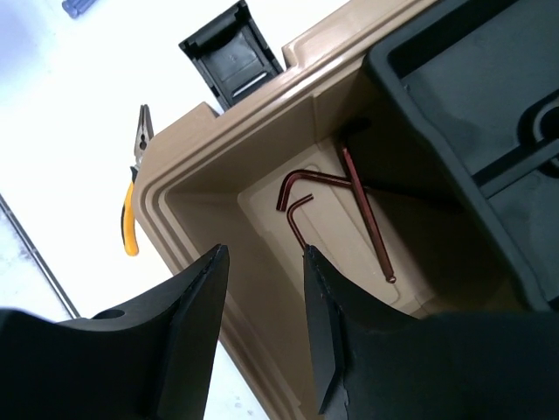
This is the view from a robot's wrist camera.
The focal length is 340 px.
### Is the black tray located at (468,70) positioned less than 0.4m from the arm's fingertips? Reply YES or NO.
YES

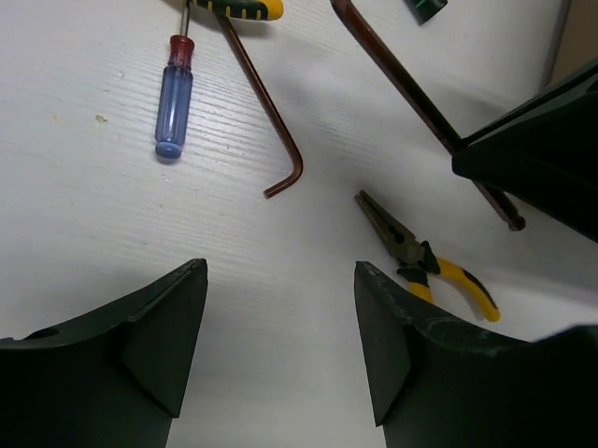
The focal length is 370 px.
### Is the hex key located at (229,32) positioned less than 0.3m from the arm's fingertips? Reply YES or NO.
YES

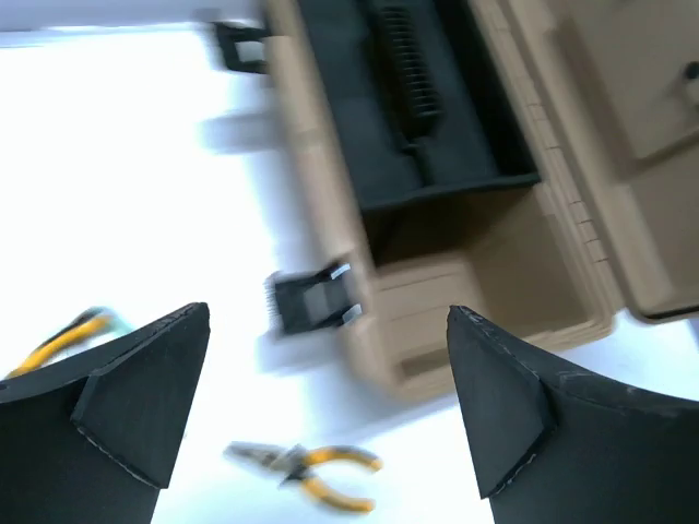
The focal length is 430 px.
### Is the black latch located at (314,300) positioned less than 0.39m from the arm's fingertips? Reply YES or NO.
YES

